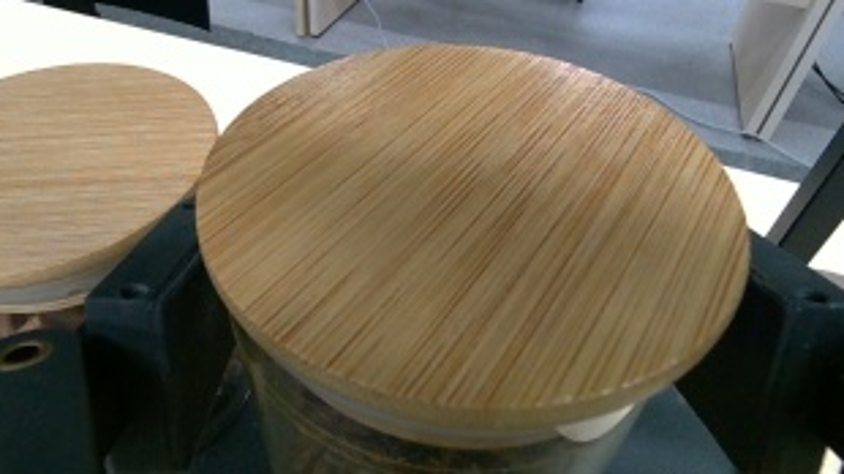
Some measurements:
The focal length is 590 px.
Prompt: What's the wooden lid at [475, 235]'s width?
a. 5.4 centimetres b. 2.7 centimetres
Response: a

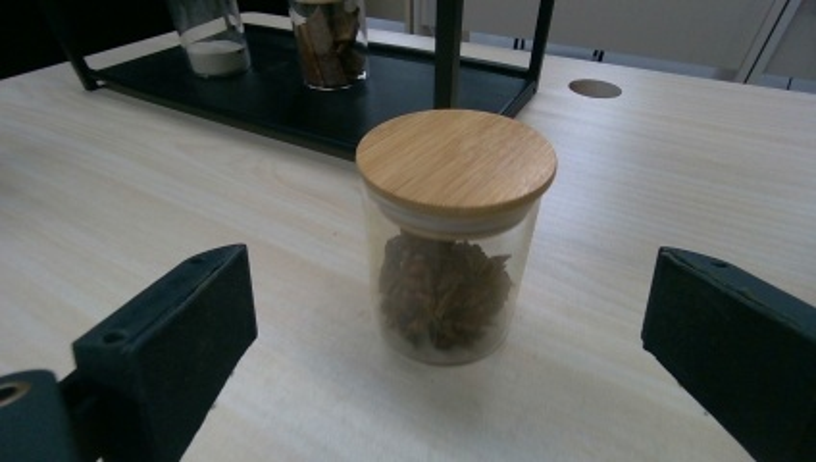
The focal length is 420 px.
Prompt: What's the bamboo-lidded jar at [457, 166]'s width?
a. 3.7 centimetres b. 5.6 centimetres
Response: b

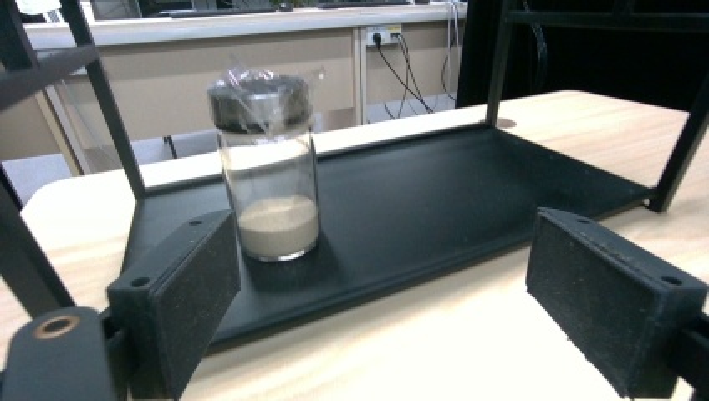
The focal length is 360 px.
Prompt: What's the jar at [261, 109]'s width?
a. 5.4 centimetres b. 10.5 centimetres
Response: a

